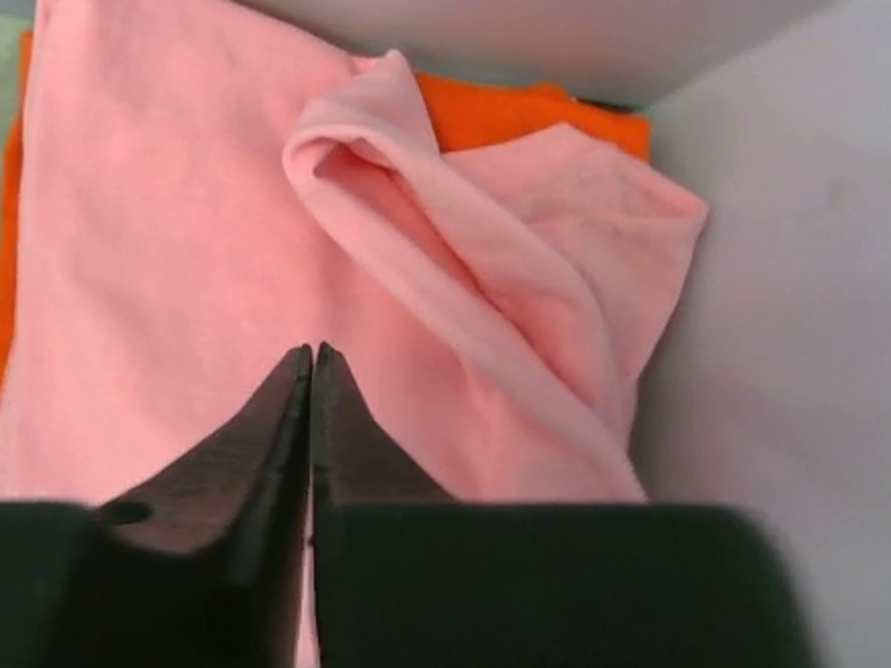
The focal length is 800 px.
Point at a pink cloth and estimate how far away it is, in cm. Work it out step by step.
Location: (241, 193)
Opposite edges: (20, 221), (676, 298)
Size in pixels = √((676 - 20)² + (298 - 221)²) = 661 px
Real size ≈ 23.6 cm
Depth = focal length · real size / size in pixels = 800 · 23.6 / 661 = 28.6 cm
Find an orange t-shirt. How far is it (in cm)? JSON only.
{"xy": [472, 114], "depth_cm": 30.4}
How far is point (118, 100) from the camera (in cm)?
25.2
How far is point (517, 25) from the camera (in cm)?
28.3
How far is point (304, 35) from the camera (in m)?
0.29
